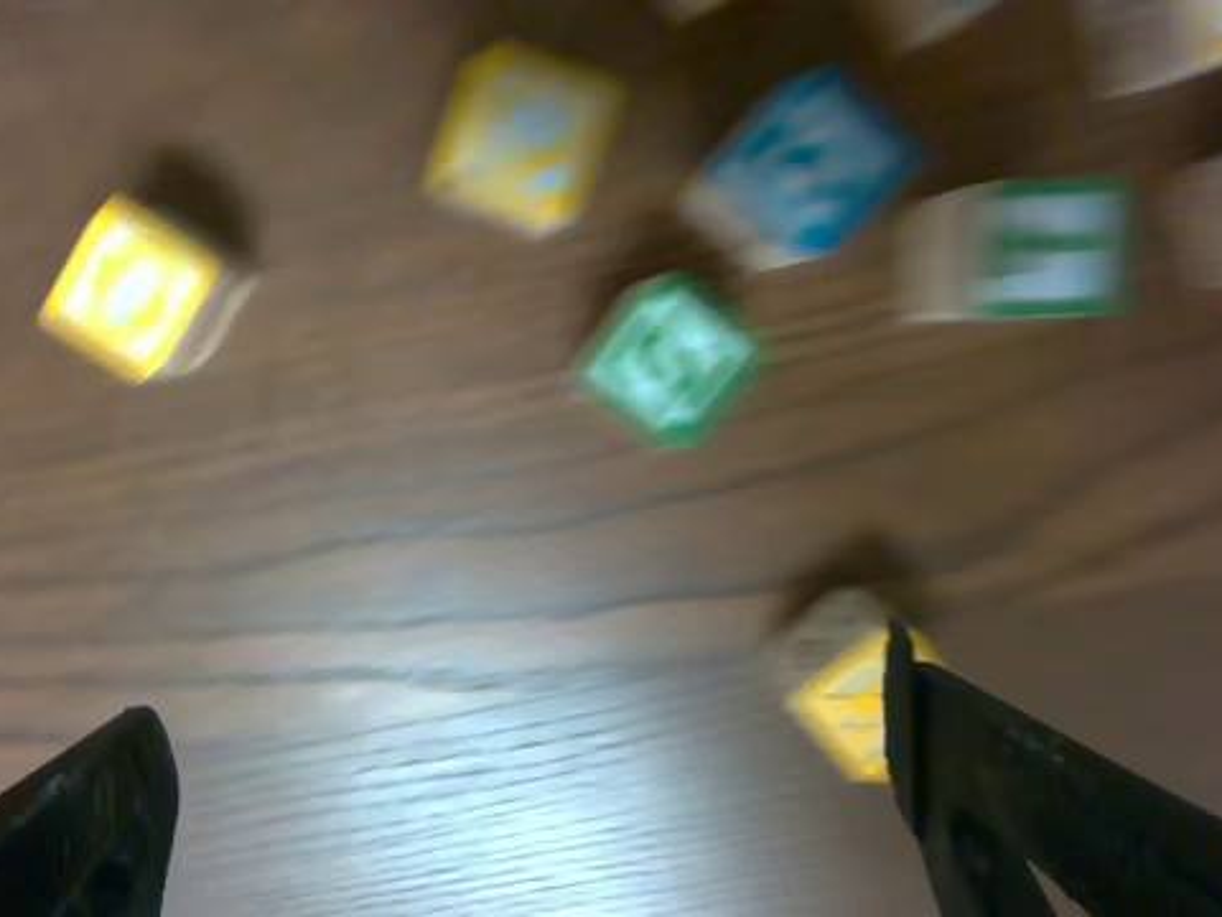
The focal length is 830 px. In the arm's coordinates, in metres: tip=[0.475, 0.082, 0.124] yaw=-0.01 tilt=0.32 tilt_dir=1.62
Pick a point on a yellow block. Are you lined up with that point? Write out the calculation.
Yellow block: at (138, 278)
Going straight down, the gripper lands at: (517, 527)
Error right in the picture ≈ -0.086 m
Error up in the picture ≈ 0.064 m
Picture right, in the arm's axes = (cos(yaw), sin(yaw)) = (cos(-0.01), sin(-0.01)) = (1.000, -0.010)
Picture up, in the arm's axes = (-sin(yaw), cos(yaw)) = (0.010, 1.000)
Move = error right · picture right + error up · picture up = -0.086 · (1.000, -0.010) + 0.064 · (0.010, 1.000) = (-0.085, 0.065) m
New position = tip + move = (0.475, 0.082) + (-0.085, 0.065) = (0.390, 0.147) m
Length of the move = √((-0.085)² + 0.065²) = 0.107 m
Lined up (within 0.02 m)? 0.107 ≥ 0.02, so no
